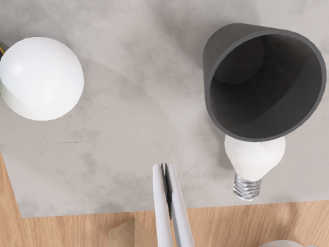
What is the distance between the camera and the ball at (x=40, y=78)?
Measured from the camera, the ball at (x=40, y=78) is 232 millimetres away.
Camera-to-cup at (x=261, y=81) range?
In camera coordinates, the cup at (x=261, y=81) has a depth of 294 millimetres.
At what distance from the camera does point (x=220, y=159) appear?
From the lens, point (x=220, y=159) is about 351 millimetres away.
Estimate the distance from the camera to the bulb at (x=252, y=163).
The distance from the camera to the bulb at (x=252, y=163) is 293 millimetres.
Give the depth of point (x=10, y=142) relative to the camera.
In this image, the depth of point (x=10, y=142) is roughly 326 millimetres.
